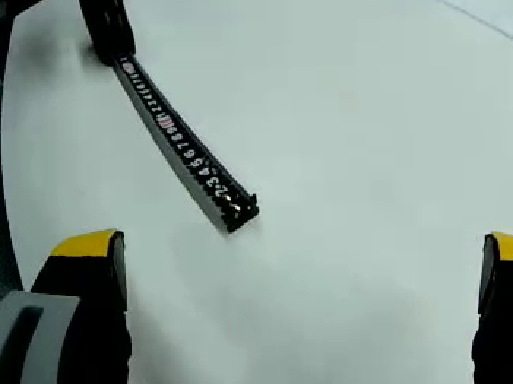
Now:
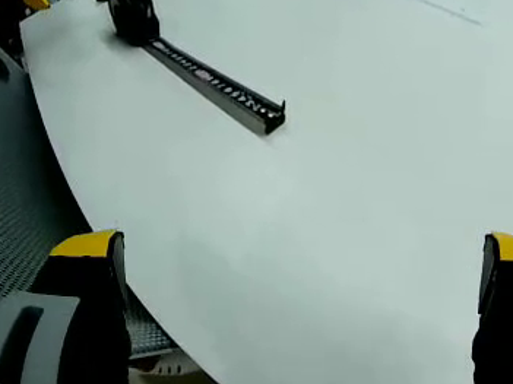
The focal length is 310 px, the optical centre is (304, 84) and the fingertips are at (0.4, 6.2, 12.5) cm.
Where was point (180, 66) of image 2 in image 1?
[140, 98]
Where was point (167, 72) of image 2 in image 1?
[127, 102]
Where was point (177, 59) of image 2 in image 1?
[140, 87]
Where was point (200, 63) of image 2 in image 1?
[164, 94]
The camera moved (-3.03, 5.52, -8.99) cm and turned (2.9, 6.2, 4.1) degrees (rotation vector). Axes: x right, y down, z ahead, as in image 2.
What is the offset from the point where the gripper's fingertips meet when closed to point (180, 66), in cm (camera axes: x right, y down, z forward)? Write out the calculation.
Match in image 1: (140, 98)
Lens distortion: too large to triangulate
Depth ≈ 31.3 cm
Right of the camera ≈ -13.3 cm
Down from the camera ≈ -2.0 cm
From the fingertips = (right, down, depth) - fingertips = (-13.3, -2.0, 31.3) - (0.4, 6.2, 12.5) = (-13.7, -8.2, 18.8) cm
If I closed now, would that point be between the fingertips? no
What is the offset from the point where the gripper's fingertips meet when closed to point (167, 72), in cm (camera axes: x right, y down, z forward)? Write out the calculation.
Match in image 1: (127, 102)
Lens distortion: too large to triangulate
Depth ≈ 31.9 cm
Right of the camera ≈ -15.1 cm
Down from the camera ≈ -1.4 cm
From the fingertips = (right, down, depth) - fingertips = (-15.1, -1.4, 31.9) - (0.4, 6.2, 12.5) = (-15.5, -7.6, 19.4) cm
If I closed now, would that point be between the fingertips? no
